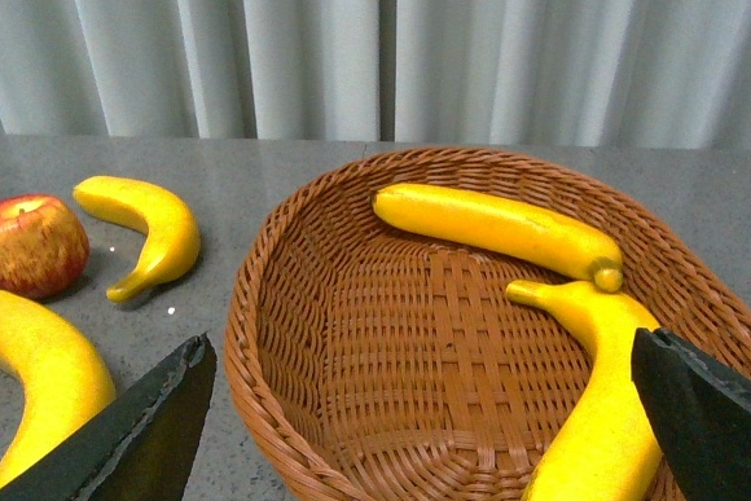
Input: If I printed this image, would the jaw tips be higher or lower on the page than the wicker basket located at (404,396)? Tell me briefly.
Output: In the image, the jaw tips appear higher than the wicker basket located at (404,396).
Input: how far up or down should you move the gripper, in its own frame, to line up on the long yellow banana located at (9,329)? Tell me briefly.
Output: Move the gripper 12.1 cm down.
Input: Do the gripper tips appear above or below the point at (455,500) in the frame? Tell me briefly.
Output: In the frame, the gripper tips are above the point at (455,500).
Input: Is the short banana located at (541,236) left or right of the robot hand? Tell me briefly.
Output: Easy: right.
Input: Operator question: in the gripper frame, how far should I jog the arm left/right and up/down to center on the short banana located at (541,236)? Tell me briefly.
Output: Move the gripper 10.8 cm right and 10.6 cm down.
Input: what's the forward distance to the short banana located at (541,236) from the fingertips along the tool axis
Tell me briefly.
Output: Still 21.8 cm.
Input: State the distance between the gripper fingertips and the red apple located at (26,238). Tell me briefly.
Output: I estimate 33.1 cm.
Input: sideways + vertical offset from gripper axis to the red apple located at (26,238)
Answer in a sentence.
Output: It's 23.2 cm left and 10.4 cm down in the gripper's frame.
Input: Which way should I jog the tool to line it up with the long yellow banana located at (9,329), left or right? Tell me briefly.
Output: Left, I think.
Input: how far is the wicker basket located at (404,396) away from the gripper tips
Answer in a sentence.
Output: The fingertips are 18.6 cm from the wicker basket located at (404,396).
